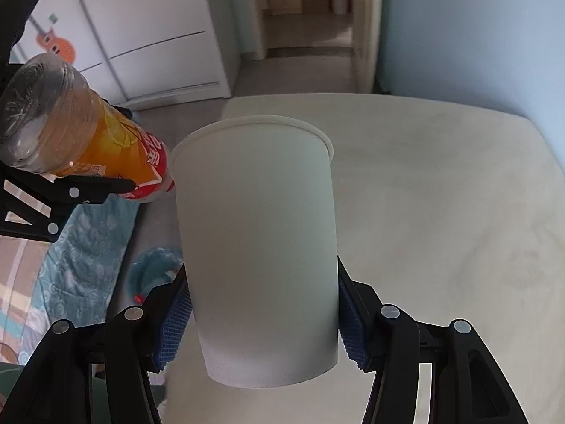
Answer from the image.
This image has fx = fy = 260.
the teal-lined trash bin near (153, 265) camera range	84 cm
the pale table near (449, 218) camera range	25 cm
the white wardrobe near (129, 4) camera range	112 cm
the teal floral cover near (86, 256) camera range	78 cm
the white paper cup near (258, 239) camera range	8 cm
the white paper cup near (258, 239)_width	6 cm
